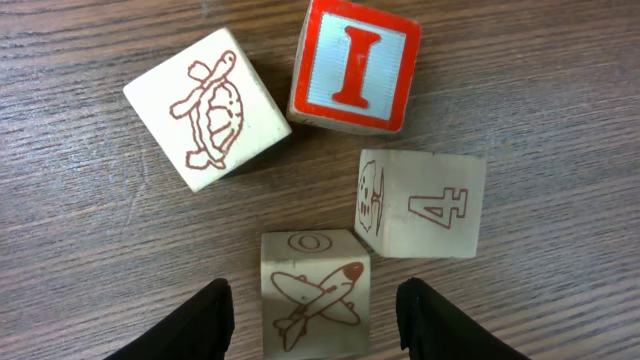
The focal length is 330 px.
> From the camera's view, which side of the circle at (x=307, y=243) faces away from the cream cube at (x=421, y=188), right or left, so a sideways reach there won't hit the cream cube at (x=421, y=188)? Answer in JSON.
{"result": "left"}
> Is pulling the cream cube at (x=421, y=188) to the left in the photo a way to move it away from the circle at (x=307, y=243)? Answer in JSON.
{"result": "no"}
